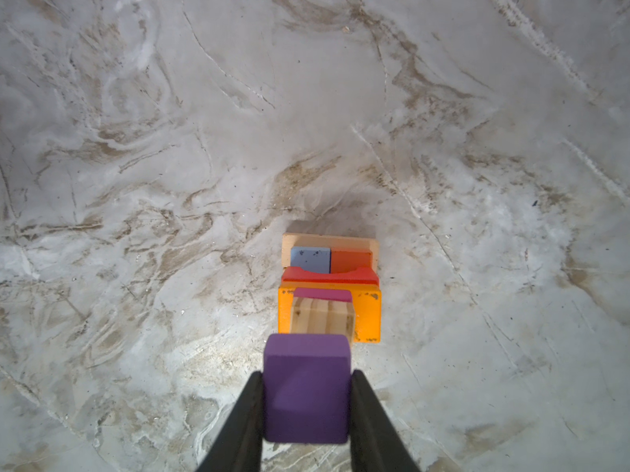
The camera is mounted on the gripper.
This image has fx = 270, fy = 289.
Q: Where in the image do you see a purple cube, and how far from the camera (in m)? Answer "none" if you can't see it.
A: (305, 392), 0.088 m
